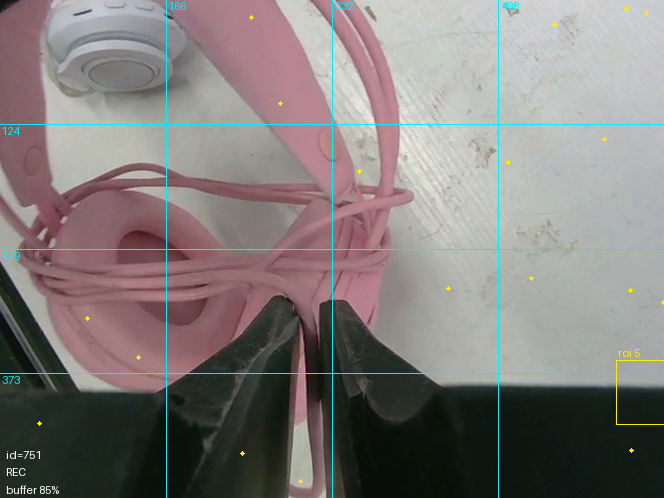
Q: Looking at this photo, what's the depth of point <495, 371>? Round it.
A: 13 inches
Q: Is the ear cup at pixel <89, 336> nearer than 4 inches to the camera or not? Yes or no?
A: no
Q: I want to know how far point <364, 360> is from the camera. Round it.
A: 4 inches
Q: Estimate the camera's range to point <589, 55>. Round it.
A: 13 inches
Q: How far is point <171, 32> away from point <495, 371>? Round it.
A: 12 inches
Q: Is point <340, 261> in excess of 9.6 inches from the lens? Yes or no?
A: no
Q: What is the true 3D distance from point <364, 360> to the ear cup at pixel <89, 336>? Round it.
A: 7 inches
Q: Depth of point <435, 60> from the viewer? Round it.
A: 13 inches
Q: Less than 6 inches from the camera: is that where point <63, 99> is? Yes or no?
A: no
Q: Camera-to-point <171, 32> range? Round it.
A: 13 inches
